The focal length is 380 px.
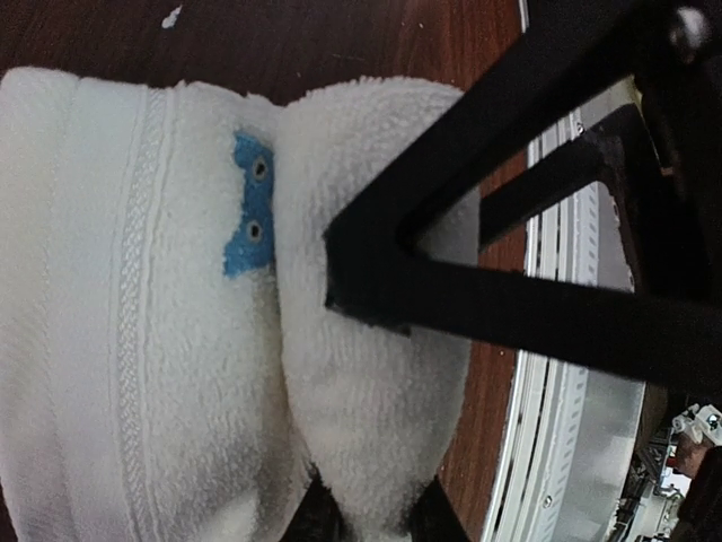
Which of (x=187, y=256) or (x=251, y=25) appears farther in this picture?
(x=251, y=25)

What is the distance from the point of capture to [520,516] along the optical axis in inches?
8.11

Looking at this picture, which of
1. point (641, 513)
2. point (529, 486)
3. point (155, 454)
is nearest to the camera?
point (155, 454)

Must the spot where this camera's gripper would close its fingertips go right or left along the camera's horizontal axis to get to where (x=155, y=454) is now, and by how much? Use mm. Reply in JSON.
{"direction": "left", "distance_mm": 45}

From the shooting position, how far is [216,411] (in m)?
0.072

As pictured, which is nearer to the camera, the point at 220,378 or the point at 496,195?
the point at 220,378

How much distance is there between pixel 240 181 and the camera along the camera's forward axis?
7.5 centimetres

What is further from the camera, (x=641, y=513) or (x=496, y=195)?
(x=641, y=513)

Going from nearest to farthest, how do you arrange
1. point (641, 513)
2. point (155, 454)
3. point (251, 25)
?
point (155, 454) < point (251, 25) < point (641, 513)

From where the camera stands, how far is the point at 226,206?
0.073 meters

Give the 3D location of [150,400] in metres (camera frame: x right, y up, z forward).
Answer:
(-0.043, -0.023, 0.063)

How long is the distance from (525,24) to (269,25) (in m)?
0.204

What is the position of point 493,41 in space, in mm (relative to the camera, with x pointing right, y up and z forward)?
(68, 134, 174)

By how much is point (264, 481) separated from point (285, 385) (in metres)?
0.025

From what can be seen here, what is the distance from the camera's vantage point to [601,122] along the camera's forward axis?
0.262ft

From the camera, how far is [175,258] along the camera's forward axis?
2.59 inches

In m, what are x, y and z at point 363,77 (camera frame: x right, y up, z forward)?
(-0.002, 0.069, 0.115)

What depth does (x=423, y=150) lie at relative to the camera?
5.5 cm

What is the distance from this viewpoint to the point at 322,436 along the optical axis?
0.237 feet

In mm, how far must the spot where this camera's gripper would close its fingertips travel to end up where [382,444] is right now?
30

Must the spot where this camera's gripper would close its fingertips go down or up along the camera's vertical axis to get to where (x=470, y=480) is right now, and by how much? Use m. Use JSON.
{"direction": "down", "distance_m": 0.043}

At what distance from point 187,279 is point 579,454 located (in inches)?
13.31

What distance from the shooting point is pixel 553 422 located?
219mm

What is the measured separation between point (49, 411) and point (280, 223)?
0.060 meters

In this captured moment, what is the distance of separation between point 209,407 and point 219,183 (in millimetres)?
46

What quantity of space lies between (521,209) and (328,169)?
0.168ft

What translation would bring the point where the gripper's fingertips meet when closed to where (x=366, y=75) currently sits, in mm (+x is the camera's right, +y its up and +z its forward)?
(-3, 123, 22)
